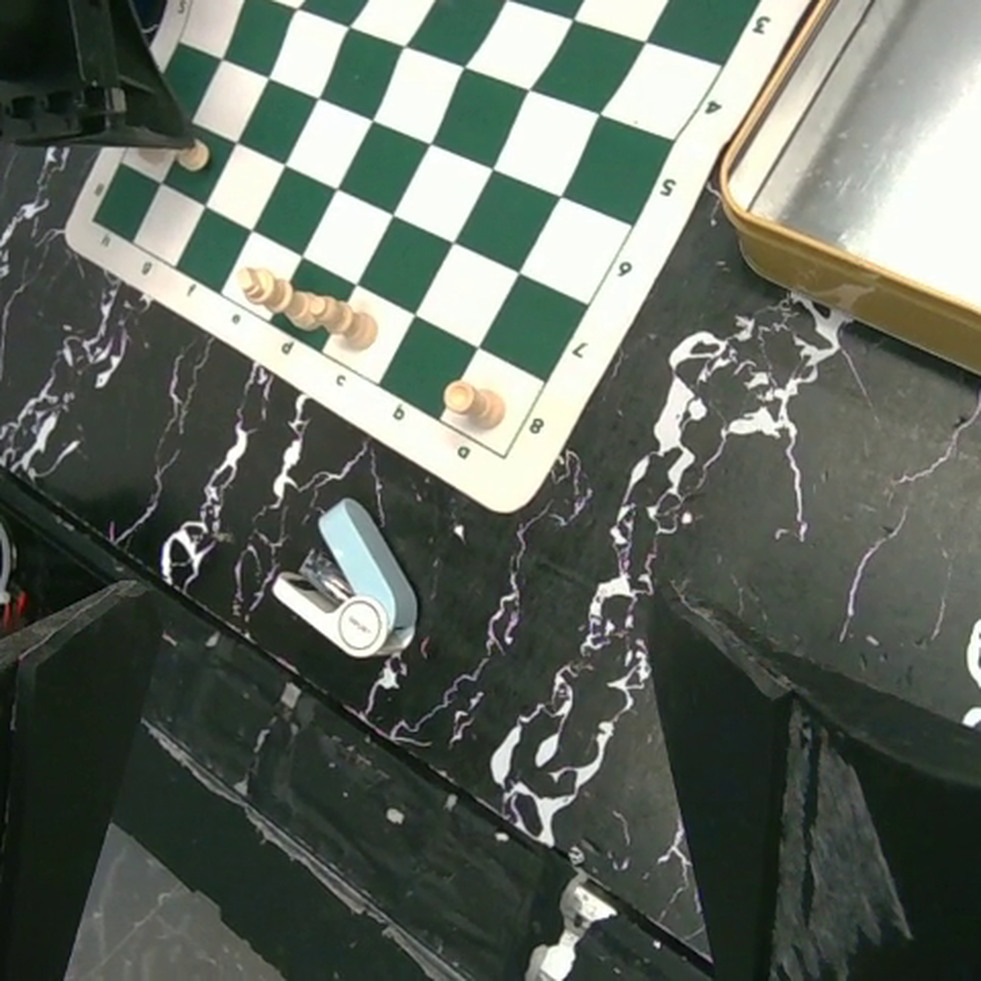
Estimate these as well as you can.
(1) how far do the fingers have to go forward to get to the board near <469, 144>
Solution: It's 303 mm.
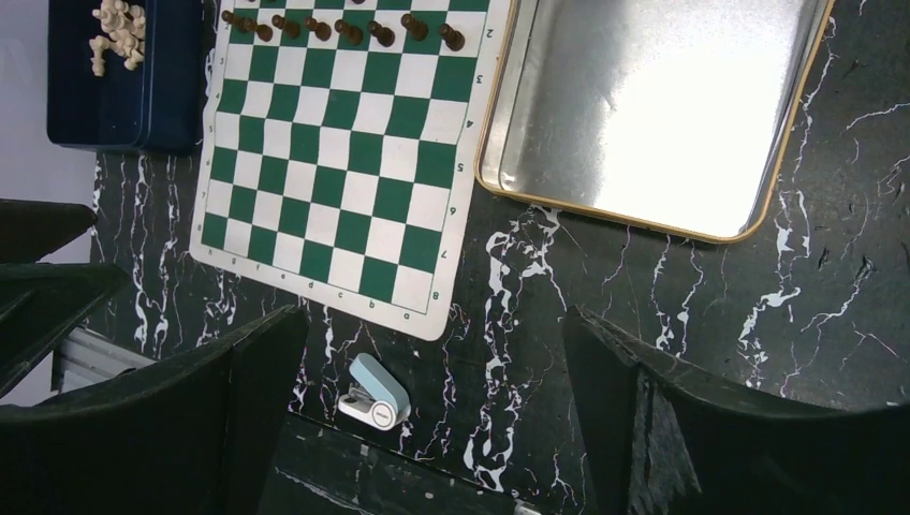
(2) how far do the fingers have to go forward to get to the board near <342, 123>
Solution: It's 300 mm.
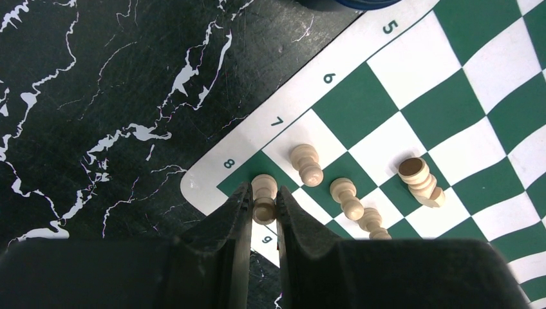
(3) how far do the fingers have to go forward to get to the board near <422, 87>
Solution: It's 46 mm.
